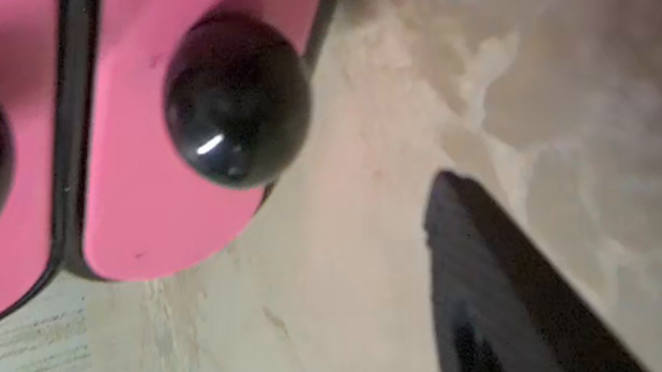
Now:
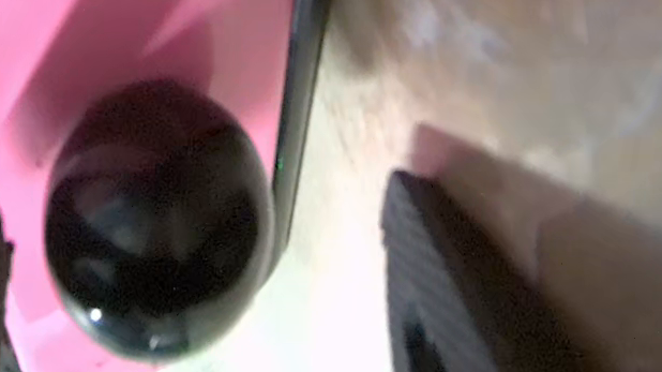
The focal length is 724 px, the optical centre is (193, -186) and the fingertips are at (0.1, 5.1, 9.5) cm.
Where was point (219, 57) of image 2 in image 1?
[268, 2]
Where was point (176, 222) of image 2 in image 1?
[254, 99]
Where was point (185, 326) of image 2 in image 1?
[253, 160]
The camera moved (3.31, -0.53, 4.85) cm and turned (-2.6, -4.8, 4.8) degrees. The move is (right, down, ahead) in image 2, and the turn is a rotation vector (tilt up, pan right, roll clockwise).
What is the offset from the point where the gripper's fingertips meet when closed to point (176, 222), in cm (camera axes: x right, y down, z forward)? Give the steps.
In image 1: (254, 99)
Lens distortion: small
Corrected for the turn = (254, 99) rotated by (2.6, 4.8, -4.8) degrees = (336, 56)
Parallax in y = 56 - 222 = -166 px
Pixels from centre = 56 - (-186) = 242 px
Depth = (focal length × move down - pixels from centre × move ahead) / parallax = (724 × (-0.53) - 242 × 4.85) / (-166) = (-383.72 - 1173.7) / (-166) = -1557.42 / (-166) = 9.4 cm
Right of the camera ≈ -0.2 cm
Down from the camera ≈ 4.9 cm
Offset = (right, down, depth) - fingertips = (-0.2, 4.9, 9.4) - (0.1, 5.1, 9.5) = (-0.3, -0.2, -0.1) cm
Between the fingers? yes
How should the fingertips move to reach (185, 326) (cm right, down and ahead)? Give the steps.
In image 1: (253, 160)
Lens distortion: small
Corrected for the turn = (253, 160) rotated by (2.6, 4.8, -4.8) degrees = (340, 116)
Parallax in y = 116 - 326 = -210 px
Pixels from centre = 116 - (-186) = 302 px
Depth = (focal length × move down - pixels from centre × move ahead) / parallax = (724 × (-0.53) - 302 × 4.85) / (-210) = (-383.72 - 1464.7) / (-210) = -1848.42 / (-210) = 8.8 cm
Right of the camera ≈ -0.1 cm
Down from the camera ≈ 5.8 cm
Offset = (right, down, depth) - fingertips = (-0.1, 5.8, 8.8) - (0.1, 5.1, 9.5) = (-0.2, 0.7, -0.7) cm
Between the fingers? yes
